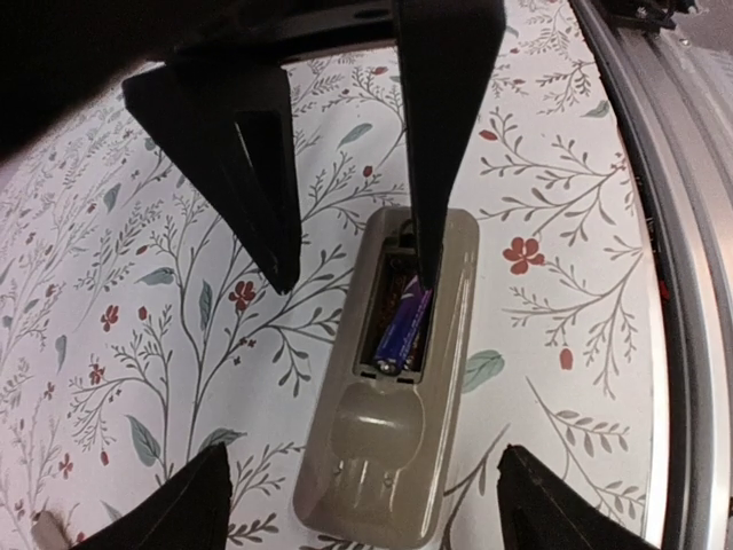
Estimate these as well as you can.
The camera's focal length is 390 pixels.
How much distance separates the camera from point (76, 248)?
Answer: 247 mm
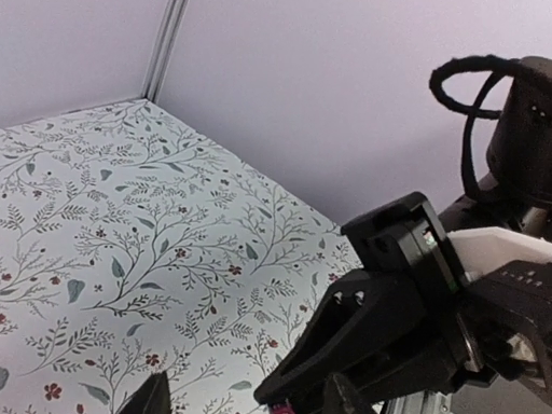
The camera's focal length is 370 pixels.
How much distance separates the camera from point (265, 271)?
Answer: 504 mm
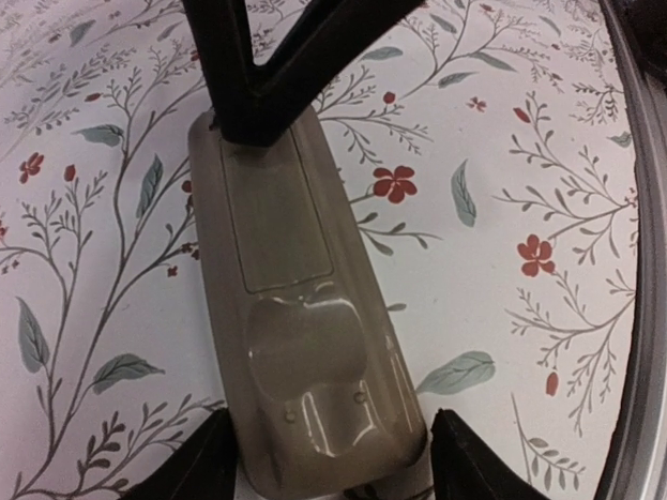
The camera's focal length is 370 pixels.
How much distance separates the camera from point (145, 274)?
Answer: 115 mm
